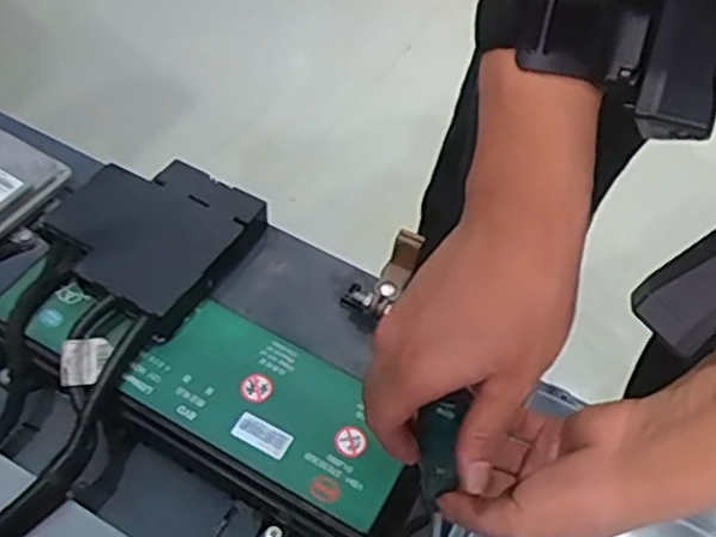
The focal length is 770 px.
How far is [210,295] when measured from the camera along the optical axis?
0.628 m

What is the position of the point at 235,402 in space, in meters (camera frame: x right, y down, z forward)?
(-0.091, 0.100, 0.574)

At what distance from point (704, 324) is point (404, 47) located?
1.184 m

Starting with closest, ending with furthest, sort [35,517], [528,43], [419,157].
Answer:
1. [528,43]
2. [35,517]
3. [419,157]

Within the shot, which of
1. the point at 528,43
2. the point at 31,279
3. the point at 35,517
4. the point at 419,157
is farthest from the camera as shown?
the point at 419,157

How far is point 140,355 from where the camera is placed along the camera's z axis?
588 mm

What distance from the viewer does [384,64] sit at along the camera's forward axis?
4.589ft

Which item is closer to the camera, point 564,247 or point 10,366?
point 564,247

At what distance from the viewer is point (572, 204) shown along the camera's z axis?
316mm

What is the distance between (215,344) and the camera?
0.602 metres

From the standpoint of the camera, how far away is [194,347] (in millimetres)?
601

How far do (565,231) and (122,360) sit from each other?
0.377m

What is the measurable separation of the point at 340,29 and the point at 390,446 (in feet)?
5.240

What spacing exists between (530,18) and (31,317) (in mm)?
463

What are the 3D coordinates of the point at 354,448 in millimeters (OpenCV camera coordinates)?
(-3, 132, 561)

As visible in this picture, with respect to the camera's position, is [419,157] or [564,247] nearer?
[564,247]

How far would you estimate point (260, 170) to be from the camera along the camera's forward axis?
3.948ft

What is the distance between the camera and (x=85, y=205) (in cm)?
63.6

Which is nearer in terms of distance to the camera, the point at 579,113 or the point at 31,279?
the point at 579,113

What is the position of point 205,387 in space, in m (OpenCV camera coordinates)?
(-0.115, 0.090, 0.578)

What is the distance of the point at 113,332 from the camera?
0.593 m

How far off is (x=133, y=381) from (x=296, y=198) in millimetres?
644

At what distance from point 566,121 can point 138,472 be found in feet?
1.471
